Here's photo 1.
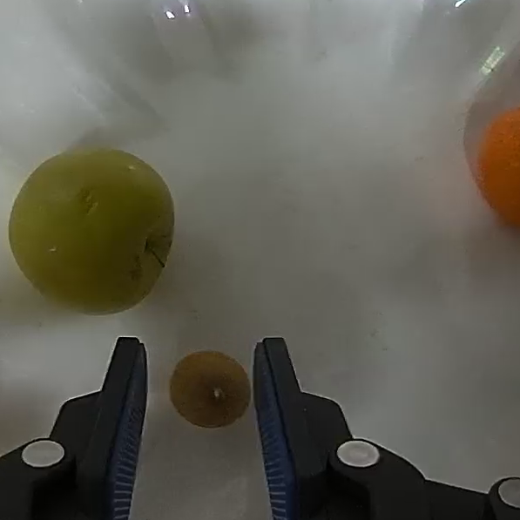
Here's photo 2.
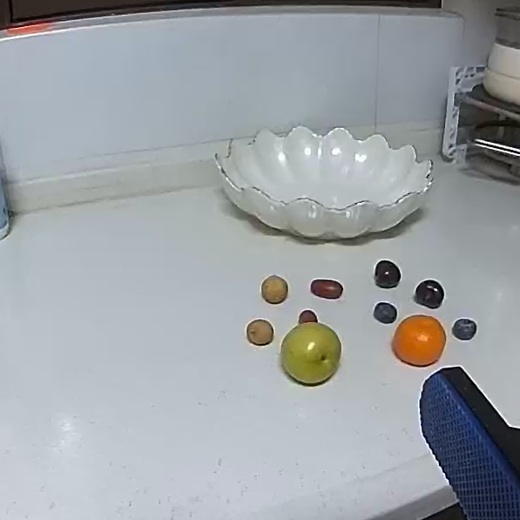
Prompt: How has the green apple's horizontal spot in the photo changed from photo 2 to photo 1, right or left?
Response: left

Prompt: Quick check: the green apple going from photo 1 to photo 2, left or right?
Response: right

